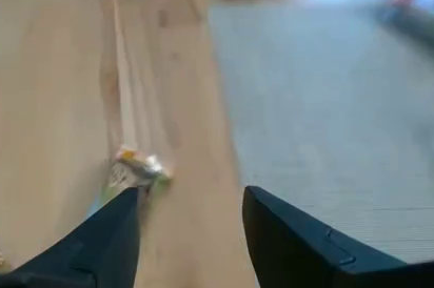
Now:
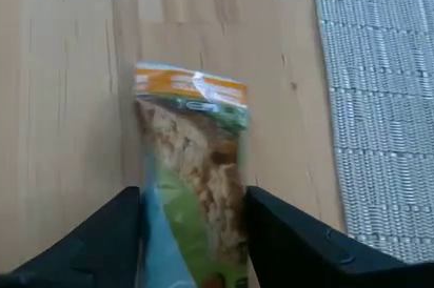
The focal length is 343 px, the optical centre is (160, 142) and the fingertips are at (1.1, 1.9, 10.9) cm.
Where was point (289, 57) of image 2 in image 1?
[213, 160]
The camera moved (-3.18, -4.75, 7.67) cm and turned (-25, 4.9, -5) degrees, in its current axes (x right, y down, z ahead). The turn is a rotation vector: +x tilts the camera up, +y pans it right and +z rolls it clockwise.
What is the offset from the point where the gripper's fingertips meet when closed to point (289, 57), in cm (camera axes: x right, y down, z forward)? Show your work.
Same point in image 1: (213, 160)
Lens distortion: small
Corrected for the turn = (213, 160) rotated by (25, -4.9, 5) degrees = (191, 8)
Shift in x = 191 − 289 = -98 px
Pixels from centre = 191 − 160 = 31 px
Depth = (focal length × move right − pixels from centre × move ahead) ÷ shift = (343 × (-3.18) − 31 × 7.67) ÷ (-98) = (-1090.74 − 237.77) ÷ (-98) = -1328.51 ÷ (-98) = 13.6 cm
Right of the camera = (x − centre x) × depth ÷ focal length = (289 − 160) × 13.6 ÷ 343 = 5.1 cm
Down from the camera = (y − centre y) × depth ÷ focal length = (57 − 142) × 13.6 ÷ 343 = -3.4 cm
Offset = (right, down, depth) − fingertips = (5.1, -3.4, 13.6) − (1.1, 1.9, 10.9) = (4.0, -5.3, 2.7) cm
Between the fingers? no
